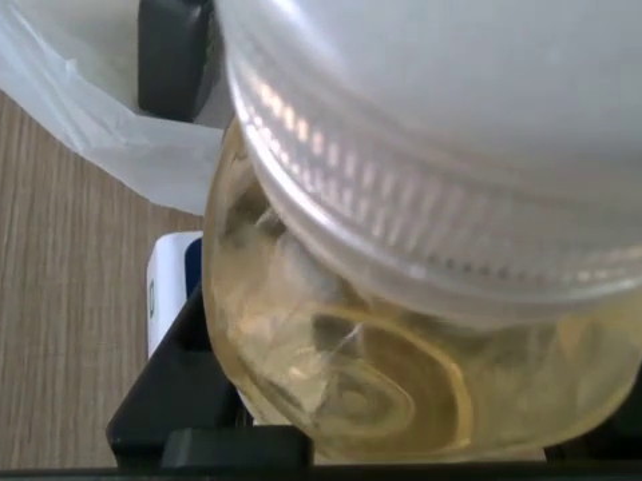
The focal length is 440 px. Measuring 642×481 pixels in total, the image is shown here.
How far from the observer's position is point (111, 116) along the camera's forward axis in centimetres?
22.0

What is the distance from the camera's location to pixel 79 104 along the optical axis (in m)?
0.215

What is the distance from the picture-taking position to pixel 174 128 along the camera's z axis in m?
0.232

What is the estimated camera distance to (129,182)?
24.7 cm

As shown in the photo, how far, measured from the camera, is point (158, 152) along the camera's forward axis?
0.759 feet

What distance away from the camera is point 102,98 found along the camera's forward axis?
216 millimetres

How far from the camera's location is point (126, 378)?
0.214 meters

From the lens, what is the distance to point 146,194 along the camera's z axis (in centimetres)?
25.2

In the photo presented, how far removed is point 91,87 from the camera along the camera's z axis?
212 mm
